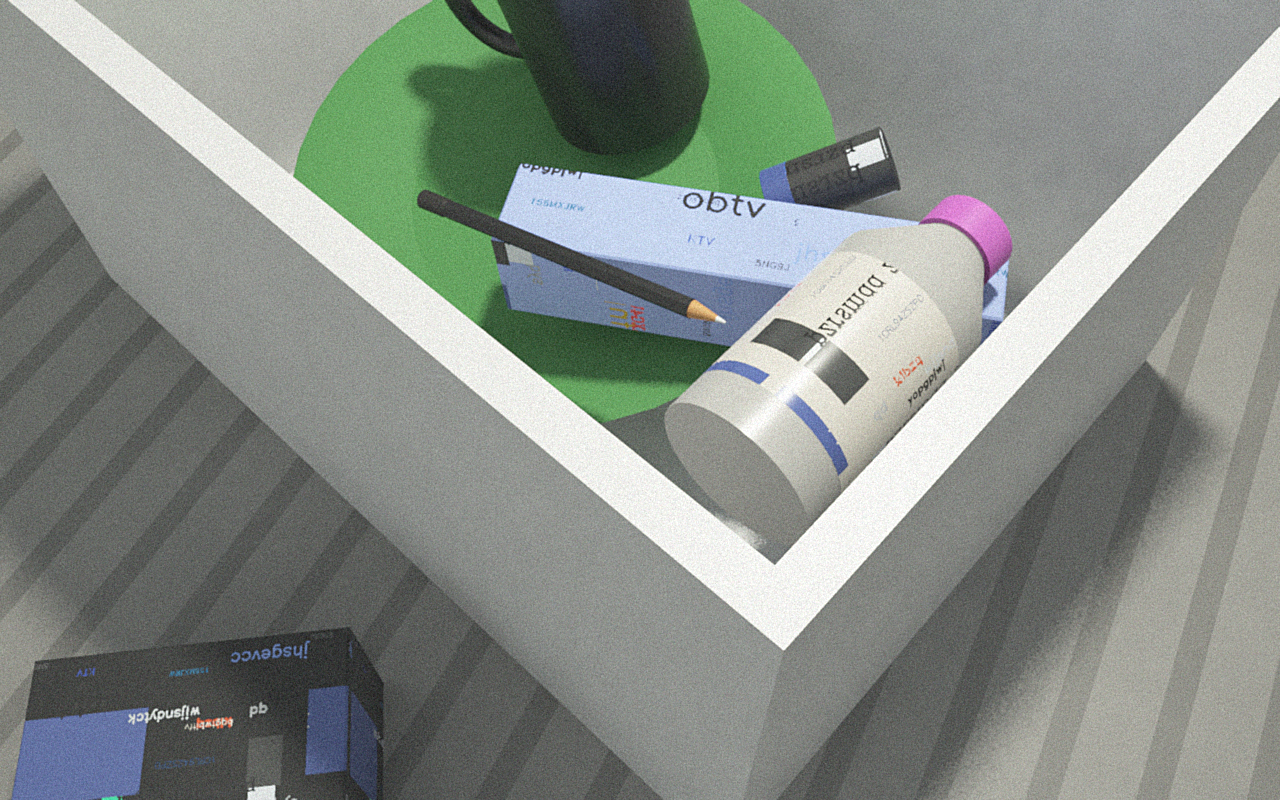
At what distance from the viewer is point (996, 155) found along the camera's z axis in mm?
505

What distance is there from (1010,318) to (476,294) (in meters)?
0.262

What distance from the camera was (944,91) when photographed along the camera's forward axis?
19.79 inches

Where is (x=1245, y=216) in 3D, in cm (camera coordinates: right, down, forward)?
(30.6, -9.3, 58.6)

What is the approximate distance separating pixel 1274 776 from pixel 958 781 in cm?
12.0

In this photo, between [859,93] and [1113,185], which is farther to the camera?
[859,93]

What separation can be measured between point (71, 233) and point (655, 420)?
0.317m

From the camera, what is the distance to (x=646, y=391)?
44.9 cm

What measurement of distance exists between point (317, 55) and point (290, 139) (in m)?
0.046

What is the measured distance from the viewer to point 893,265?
35.1 cm

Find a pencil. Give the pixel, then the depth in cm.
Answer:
[566,257], 40.4 cm

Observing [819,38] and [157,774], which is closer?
[157,774]

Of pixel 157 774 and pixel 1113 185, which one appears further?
pixel 1113 185

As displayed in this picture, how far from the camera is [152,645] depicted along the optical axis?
18.54 inches

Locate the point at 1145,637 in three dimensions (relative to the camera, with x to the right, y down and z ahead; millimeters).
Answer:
(204, 96, 469)

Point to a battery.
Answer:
(835, 174)

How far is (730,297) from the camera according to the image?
0.418 meters

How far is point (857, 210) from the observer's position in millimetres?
587

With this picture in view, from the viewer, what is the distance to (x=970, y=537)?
1.321ft
